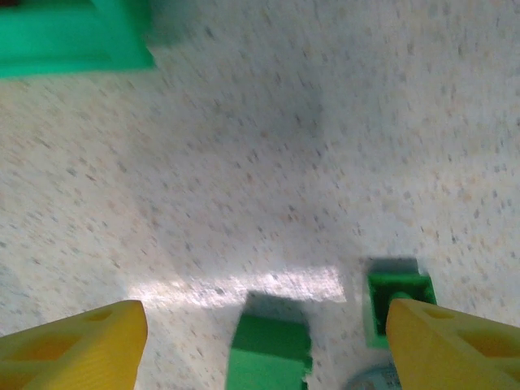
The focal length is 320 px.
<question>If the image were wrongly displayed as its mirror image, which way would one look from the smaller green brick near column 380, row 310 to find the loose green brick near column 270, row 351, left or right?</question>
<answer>right</answer>
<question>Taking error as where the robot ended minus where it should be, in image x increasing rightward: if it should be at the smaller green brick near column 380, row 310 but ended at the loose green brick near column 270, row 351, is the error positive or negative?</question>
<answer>negative</answer>
